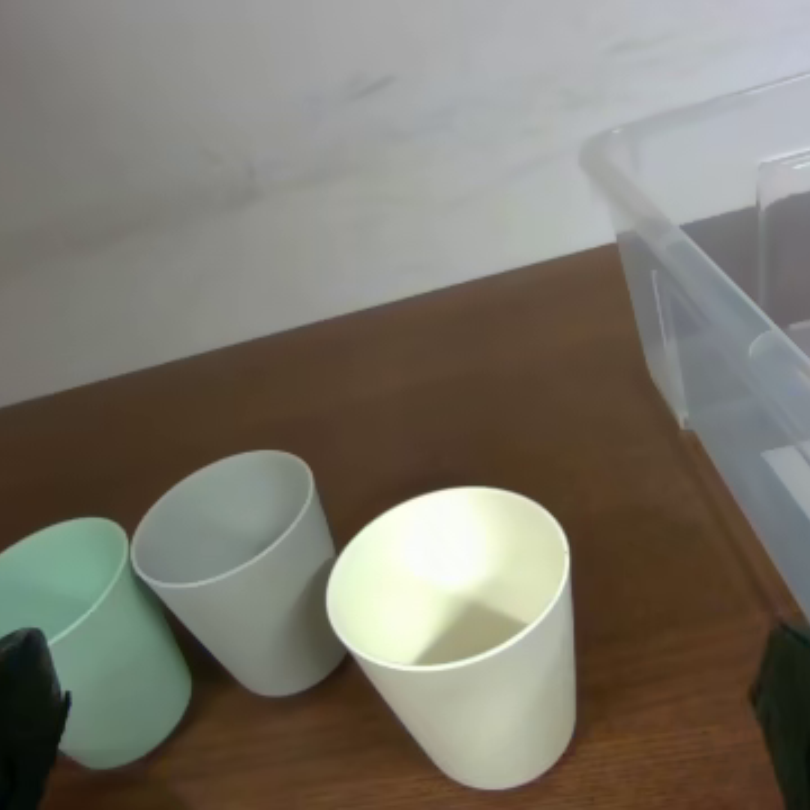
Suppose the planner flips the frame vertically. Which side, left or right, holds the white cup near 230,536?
Left.
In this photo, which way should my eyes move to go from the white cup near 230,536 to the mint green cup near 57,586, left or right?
Left.
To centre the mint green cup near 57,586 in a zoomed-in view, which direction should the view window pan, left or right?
Left.
